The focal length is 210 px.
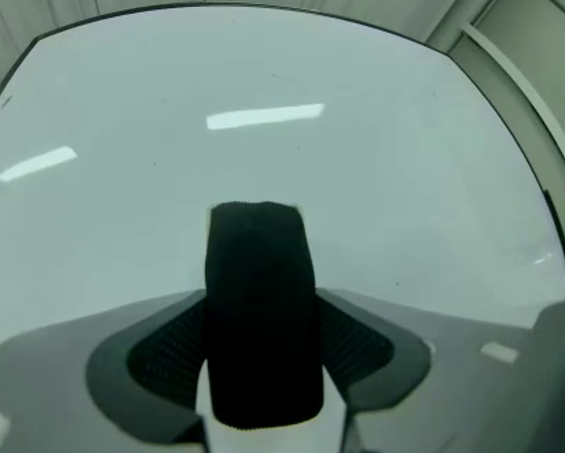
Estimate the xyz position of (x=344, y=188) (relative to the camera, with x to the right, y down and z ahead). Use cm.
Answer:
(4.9, -2.9, 15.9)

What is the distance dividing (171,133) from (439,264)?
25.2 cm

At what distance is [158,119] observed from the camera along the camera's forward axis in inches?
5.14

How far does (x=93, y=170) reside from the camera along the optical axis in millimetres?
107

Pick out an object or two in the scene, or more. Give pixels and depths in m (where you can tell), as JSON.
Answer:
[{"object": "board", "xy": [401, 173], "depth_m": 0.185}, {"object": "eraser", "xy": [263, 309]}]

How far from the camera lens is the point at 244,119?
5.96 inches

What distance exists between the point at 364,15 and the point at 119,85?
1.988 m

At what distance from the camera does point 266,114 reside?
159mm

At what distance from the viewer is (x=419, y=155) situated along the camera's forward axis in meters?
0.204

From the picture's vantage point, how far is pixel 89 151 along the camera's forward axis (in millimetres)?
109

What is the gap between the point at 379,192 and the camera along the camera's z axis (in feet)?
0.553

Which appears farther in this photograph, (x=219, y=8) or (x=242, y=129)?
(x=219, y=8)

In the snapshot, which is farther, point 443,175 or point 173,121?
point 443,175

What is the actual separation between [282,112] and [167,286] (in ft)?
0.530

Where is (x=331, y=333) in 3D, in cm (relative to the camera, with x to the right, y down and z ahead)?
(2.3, 4.9, 9.2)

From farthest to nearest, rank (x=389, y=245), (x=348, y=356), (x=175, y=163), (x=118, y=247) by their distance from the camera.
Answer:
(x=389, y=245), (x=175, y=163), (x=118, y=247), (x=348, y=356)

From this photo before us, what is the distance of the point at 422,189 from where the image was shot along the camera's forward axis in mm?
187
